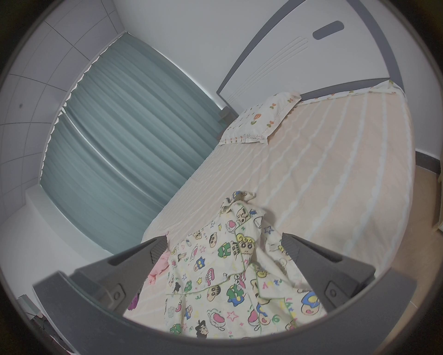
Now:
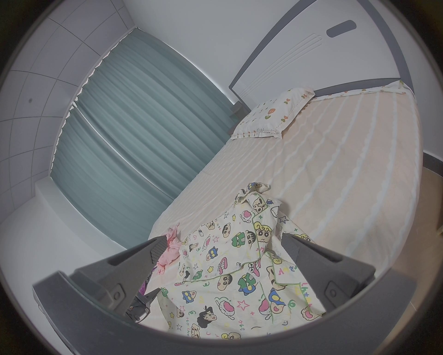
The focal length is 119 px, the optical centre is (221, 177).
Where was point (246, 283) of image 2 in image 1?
[234, 294]
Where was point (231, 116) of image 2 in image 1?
[219, 122]
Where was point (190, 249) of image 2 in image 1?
[179, 259]
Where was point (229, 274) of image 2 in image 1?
[217, 285]
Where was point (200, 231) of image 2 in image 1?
[187, 241]
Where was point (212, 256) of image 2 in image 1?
[199, 267]
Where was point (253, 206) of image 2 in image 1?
[237, 216]
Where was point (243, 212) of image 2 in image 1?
[229, 221]
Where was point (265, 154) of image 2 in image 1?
[251, 160]
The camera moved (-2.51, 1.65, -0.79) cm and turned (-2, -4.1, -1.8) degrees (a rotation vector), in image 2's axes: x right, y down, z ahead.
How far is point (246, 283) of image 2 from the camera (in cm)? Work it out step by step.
In image 1: (234, 294)
Lens distortion: too large to triangulate
Depth ≈ 20.8 cm
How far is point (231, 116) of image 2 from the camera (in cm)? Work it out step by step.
In image 1: (219, 122)
Lens distortion: small
Without the rotation = (219, 122) rotated by (2, 4.1, 1.8) degrees = (229, 117)
Disparity in x = 229 - 231 = -2 px, too small to triangulate
Depth ≈ 160.6 cm
